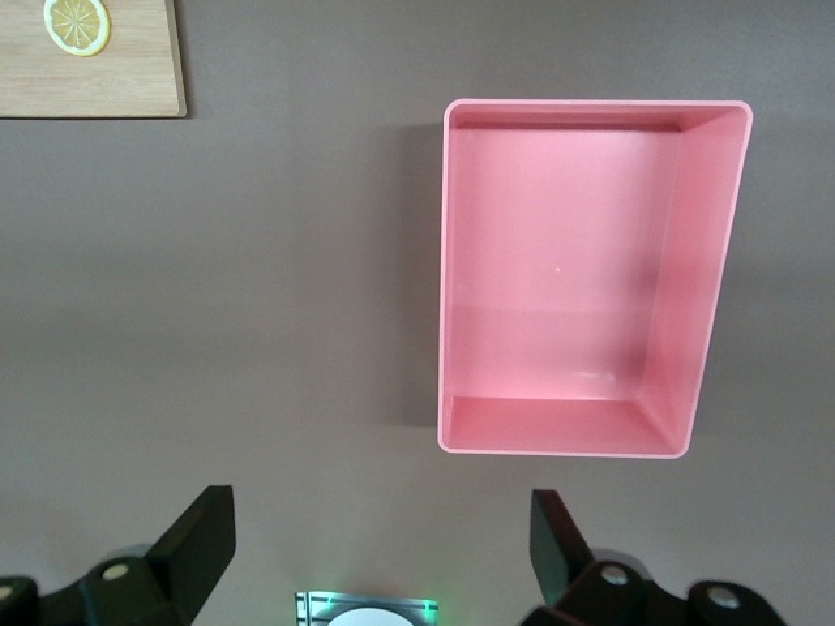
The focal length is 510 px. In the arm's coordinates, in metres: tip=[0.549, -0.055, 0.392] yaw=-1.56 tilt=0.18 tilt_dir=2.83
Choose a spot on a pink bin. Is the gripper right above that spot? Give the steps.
Pink bin: pixel (590, 208)
Going straight down, the gripper lands at: (427, 266)
Gap right in the image ~ 0.166 m
Gap up in the image ~ 0.062 m
Image right, in the arm's axes = (cos(yaw), sin(yaw)) = (cos(-1.56), sin(-1.56)) = (0.011, -1.000)
Image up, in the arm's axes = (-sin(yaw), cos(yaw)) = (1.000, 0.011)
Move = gap right * image right + gap up * image up = 0.166 * (0.011, -1.000) + 0.062 * (1.000, 0.011) = (0.064, -0.165) m
New position = tip + move = (0.549, -0.055) + (0.064, -0.165) = (0.613, -0.220) m
Length of the move = sqrt(0.064**2 + (-0.165)**2) = 0.177 m
Lined up (within 0.02 m)? 0.177 >= 0.02, so no
